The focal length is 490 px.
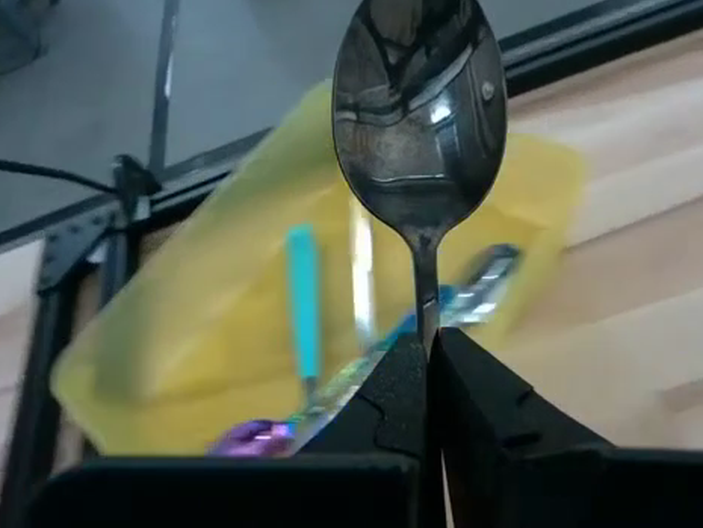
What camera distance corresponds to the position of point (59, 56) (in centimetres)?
254.6

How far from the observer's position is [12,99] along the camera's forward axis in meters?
2.47

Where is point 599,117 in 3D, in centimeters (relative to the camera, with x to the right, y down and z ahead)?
(16.8, -10.0, 32.2)

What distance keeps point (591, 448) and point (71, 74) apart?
2886mm

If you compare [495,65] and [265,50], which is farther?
[265,50]

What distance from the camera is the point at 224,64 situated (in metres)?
2.04

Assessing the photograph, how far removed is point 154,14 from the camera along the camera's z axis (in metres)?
2.47

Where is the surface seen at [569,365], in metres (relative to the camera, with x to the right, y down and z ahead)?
(0.114, 0.053, 0.249)

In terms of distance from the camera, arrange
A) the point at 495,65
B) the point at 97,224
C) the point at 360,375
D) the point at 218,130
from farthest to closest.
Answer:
the point at 218,130, the point at 97,224, the point at 360,375, the point at 495,65

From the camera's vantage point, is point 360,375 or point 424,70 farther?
point 360,375

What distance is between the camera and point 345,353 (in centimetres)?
29.4

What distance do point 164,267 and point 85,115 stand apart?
2231 mm

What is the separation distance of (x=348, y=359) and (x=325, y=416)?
0.04 meters

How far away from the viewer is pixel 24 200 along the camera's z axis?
195.8cm

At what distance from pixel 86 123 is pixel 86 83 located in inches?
12.40

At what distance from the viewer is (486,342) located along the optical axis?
257mm

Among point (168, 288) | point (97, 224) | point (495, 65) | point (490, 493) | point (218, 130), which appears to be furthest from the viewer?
point (218, 130)

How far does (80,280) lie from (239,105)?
1.61m

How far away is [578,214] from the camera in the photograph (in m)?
0.29

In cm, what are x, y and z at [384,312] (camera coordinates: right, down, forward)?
(2.1, 3.0, 30.0)

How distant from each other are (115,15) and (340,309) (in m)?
2.91

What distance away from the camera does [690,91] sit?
0.31 metres
